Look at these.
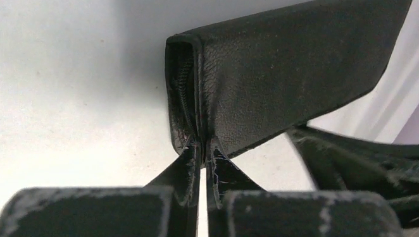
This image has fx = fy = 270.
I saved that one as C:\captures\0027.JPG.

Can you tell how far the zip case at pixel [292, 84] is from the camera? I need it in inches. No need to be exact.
7 inches

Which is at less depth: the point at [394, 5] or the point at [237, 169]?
the point at [237, 169]

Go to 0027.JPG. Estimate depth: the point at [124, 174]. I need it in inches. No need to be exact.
6 inches

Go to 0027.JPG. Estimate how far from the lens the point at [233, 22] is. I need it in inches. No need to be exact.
5 inches

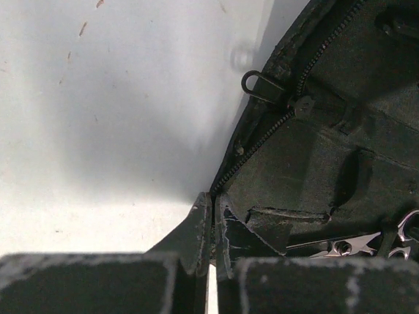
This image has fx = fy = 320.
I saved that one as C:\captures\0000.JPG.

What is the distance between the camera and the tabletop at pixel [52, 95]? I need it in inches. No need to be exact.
5 inches

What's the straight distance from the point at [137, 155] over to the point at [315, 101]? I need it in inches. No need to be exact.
3 inches

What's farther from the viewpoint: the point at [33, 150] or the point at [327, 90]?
the point at [327, 90]

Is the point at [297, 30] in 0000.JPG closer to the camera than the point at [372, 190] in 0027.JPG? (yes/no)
yes

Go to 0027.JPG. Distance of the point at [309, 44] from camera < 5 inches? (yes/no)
no

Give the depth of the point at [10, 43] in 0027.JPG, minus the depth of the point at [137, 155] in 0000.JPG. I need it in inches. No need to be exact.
-2 inches

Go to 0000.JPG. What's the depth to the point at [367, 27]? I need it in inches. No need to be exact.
6 inches

